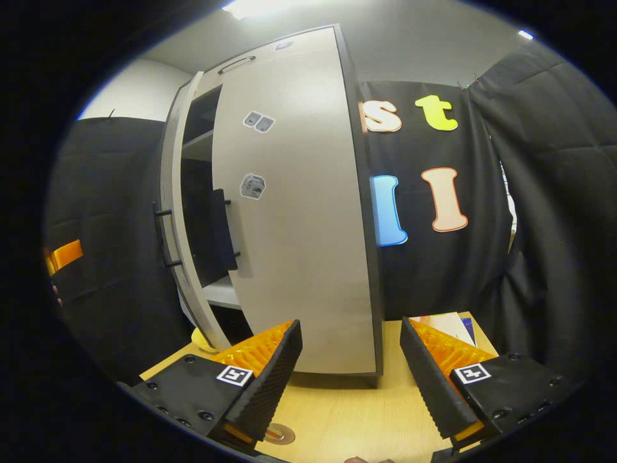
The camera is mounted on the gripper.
nearer of pixel 455,227 and pixel 253,188: Pixel 253,188
nearer of pixel 371,90 and pixel 257,138: Pixel 257,138
nearer of pixel 352,166 and pixel 491,259: Pixel 352,166
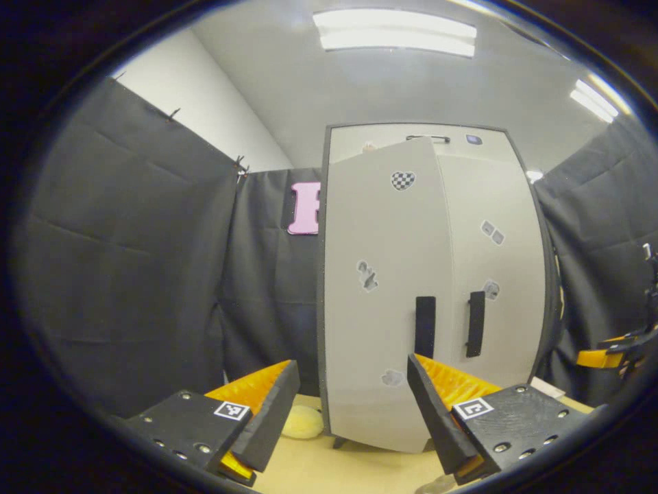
nearer of the tall grey cabinet at 428,274 and pixel 250,97: The tall grey cabinet at 428,274
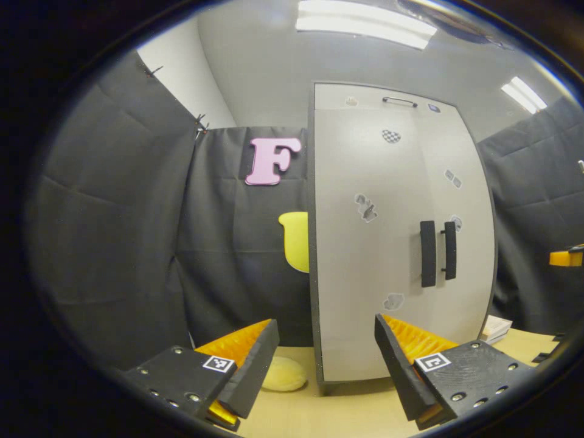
nearer of pixel 191,185 and the cabinet at 381,243: The cabinet at 381,243
